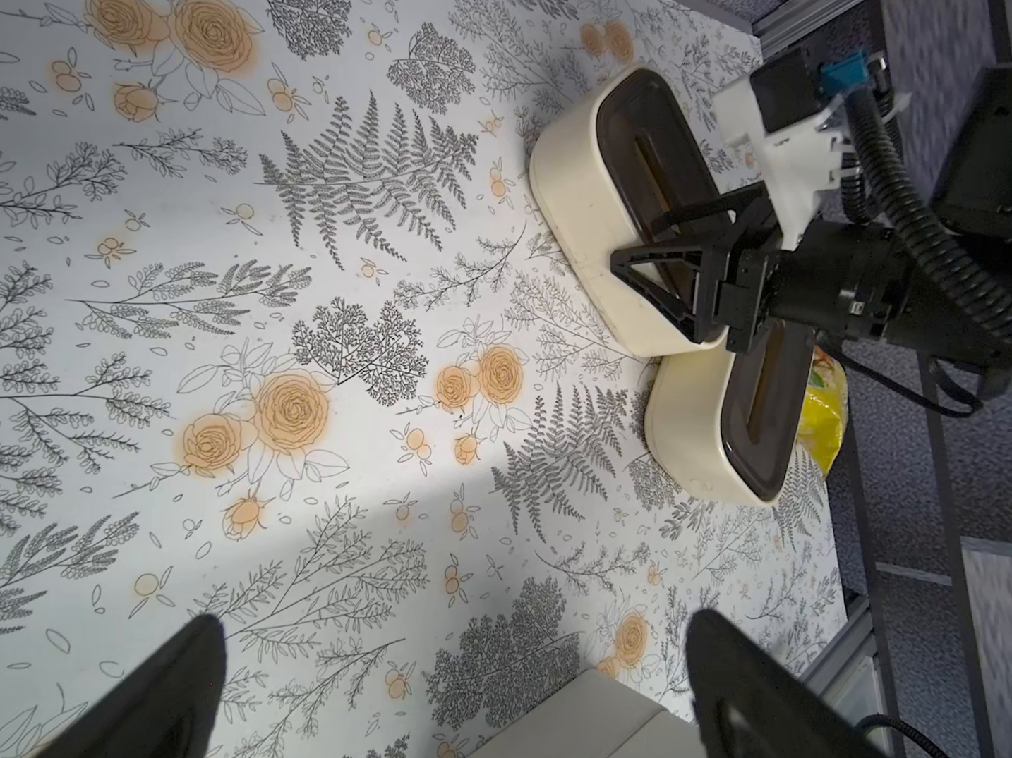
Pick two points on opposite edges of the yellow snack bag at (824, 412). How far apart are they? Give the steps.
Real size ≈ 10.4 cm
Endpoints: (815, 459), (835, 361)
Size in pixels = sqrt((835 - 815)^2 + (459 - 361)^2) = 100 px
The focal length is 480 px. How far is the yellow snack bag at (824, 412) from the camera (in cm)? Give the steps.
Depth = focal length * real size / size in pixels = 480 * 10.4 / 100 = 49.9 cm
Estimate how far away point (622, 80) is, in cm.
32.6
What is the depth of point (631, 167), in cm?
33.1
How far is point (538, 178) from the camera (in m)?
0.352
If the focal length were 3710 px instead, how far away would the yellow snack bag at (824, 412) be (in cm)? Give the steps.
Depth = focal length * real size / size in pixels = 3710 * 10.4 / 100 = 385.8 cm
